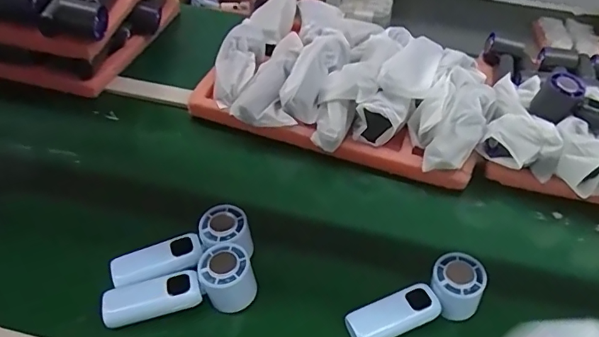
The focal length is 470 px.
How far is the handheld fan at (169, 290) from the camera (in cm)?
50.7
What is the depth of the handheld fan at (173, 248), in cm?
53.6
